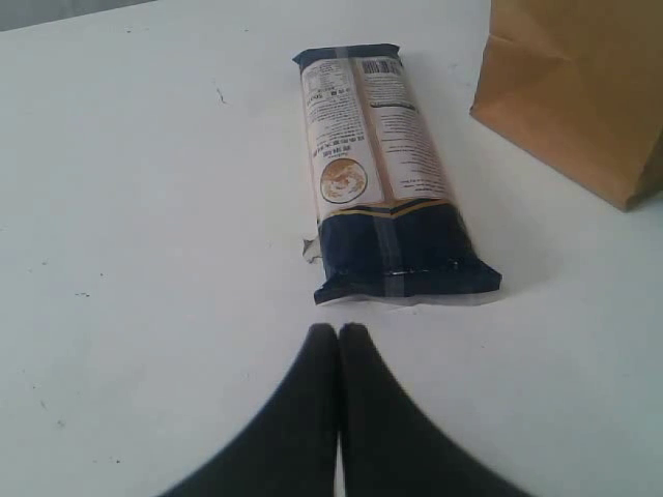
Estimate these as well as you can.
**Do you think pixel (424, 52) or the packet at (378, 176) is closer to the camera?**
Should be the packet at (378, 176).

**In the actual world, the packet at (378, 176) is how far from the bag at (580, 84) (mm)?**
Looks like 139 mm.

**Which one is more in the foreground, pixel (519, 327) or the bag at (580, 84)?**
Pixel (519, 327) is closer.

**What depth would a depth sensor at the camera report for pixel (265, 350) (mm)?**
Its depth is about 270 mm.

**Pixel (193, 85) — depth (mm)?**
Estimated at 474 mm.

**How much farther off is pixel (135, 65) than pixel (577, 270) (mm)?**
My estimate is 210 mm.

**Tell me how far into the scene pixel (204, 211) sits, measured from the camera. (in mm)**
352 mm from the camera.

